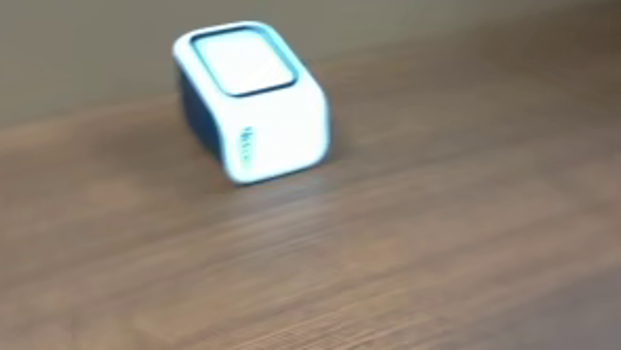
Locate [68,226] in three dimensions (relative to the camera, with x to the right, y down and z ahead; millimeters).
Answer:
(-174, 37, 472)

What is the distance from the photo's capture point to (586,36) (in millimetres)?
819

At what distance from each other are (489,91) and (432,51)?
108 mm

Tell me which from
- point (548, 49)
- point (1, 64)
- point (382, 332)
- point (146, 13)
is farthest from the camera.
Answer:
point (548, 49)

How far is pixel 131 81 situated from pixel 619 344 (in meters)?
0.46

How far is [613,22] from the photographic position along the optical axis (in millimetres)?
862

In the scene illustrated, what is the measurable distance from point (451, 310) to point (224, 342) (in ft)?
0.44

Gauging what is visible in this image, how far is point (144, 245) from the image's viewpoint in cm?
45.6

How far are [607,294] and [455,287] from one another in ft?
0.29

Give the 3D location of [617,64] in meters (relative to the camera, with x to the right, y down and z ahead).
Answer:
(0.309, -0.113, 0.746)

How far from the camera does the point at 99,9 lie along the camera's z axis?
60.0 centimetres

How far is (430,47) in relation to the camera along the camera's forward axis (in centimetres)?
78.2

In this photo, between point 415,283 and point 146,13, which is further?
point 146,13

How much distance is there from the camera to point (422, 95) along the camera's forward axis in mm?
672

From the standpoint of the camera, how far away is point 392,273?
1.455 feet

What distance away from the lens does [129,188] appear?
20.34 inches

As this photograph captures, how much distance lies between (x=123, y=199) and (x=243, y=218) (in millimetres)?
95

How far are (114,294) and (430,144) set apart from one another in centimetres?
29.8

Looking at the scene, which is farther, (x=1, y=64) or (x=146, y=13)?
(x=146, y=13)

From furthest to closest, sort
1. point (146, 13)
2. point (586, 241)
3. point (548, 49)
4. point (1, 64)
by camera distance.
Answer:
point (548, 49) → point (146, 13) → point (1, 64) → point (586, 241)

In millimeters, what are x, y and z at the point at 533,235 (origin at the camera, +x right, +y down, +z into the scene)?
(147, 40, 484)

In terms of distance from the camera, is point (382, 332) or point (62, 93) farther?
point (62, 93)

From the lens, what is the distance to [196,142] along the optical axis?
58.3cm
